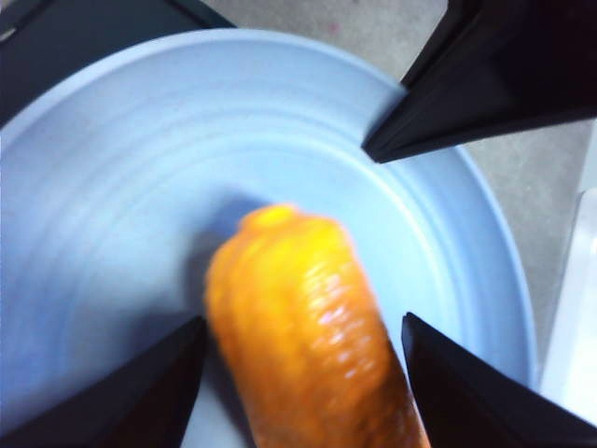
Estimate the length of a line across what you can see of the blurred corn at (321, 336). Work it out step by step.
Physical size ≈ 4.2 cm
Edge pixels: (230, 370), (379, 315)
Apparent size = √((379 - 230)² + (370 - 315)²) = 159 px
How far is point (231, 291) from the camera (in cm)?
10.6
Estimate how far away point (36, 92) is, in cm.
23.9
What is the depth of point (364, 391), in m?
0.099
